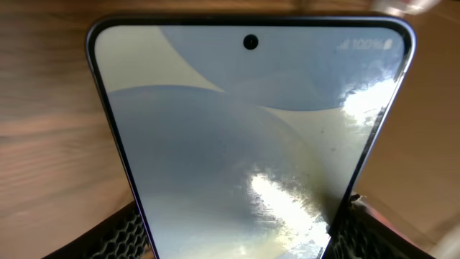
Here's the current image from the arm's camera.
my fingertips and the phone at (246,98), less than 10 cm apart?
yes
